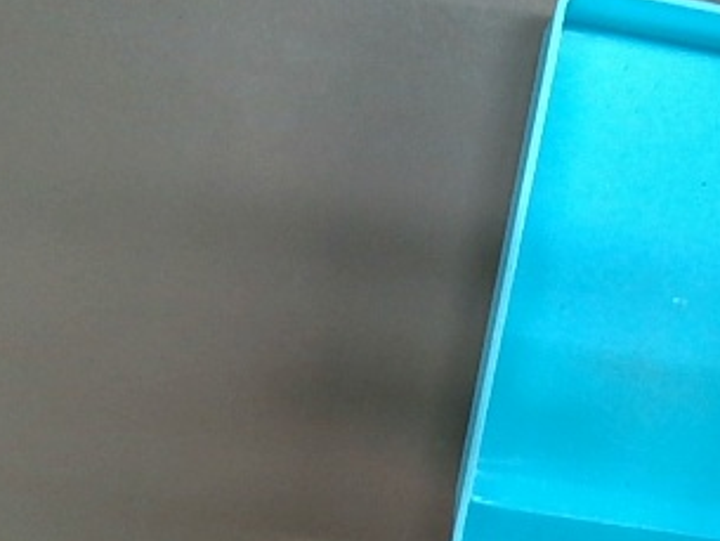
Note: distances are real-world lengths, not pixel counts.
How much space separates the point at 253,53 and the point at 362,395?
211 mm

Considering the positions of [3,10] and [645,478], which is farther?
[645,478]

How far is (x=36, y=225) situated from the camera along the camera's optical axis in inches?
21.76

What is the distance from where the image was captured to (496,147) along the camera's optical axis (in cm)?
52.8

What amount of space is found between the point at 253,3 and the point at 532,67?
15.9 cm

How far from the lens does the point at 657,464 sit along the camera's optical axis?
56.2 centimetres

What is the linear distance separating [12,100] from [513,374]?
33.2cm

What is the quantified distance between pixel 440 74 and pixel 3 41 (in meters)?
0.244

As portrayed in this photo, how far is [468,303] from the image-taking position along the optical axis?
1.795 ft

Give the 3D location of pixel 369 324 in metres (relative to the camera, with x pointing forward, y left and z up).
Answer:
(0.553, -0.007, -0.033)

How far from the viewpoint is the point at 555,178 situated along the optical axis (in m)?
0.529

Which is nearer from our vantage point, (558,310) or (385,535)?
(558,310)

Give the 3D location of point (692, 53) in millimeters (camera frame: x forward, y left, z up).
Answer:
(510, -188, 123)

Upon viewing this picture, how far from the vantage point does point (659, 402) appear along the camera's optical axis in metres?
0.553

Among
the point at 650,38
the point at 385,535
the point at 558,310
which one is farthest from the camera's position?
the point at 385,535

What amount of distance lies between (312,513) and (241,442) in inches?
2.55

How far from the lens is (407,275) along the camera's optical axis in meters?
0.546

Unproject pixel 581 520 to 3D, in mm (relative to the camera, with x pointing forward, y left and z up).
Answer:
(573, -144, -162)

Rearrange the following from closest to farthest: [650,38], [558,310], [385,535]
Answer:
[650,38] → [558,310] → [385,535]

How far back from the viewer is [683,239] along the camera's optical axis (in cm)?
53.1

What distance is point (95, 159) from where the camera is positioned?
0.543m

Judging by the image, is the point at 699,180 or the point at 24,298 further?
the point at 24,298

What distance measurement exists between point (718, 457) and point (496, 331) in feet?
0.673
